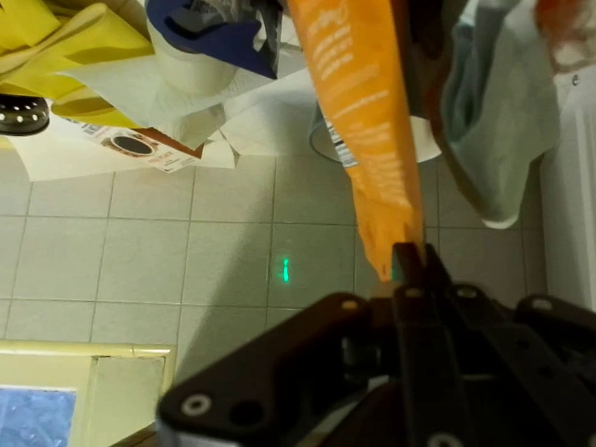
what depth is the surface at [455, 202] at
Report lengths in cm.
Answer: Close to 58.2 cm.
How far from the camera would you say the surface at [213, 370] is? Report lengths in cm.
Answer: Close to 9.7 cm.
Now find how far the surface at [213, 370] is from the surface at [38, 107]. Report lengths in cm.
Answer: It comes to 45.5 cm.
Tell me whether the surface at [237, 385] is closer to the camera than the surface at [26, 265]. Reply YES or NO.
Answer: YES
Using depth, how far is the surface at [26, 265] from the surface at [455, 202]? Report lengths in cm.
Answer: They're about 60.7 cm apart.
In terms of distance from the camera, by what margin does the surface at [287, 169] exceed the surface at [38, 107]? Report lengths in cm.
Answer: Around 17.8 cm deeper.
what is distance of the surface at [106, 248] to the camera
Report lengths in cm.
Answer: Looks like 66.6 cm.
